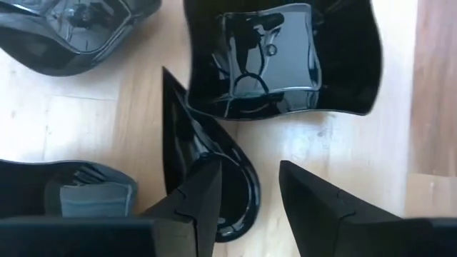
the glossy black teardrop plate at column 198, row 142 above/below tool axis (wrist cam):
up 0.5 cm
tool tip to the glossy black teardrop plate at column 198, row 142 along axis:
1.9 cm
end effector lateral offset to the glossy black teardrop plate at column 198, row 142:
left 2.7 cm
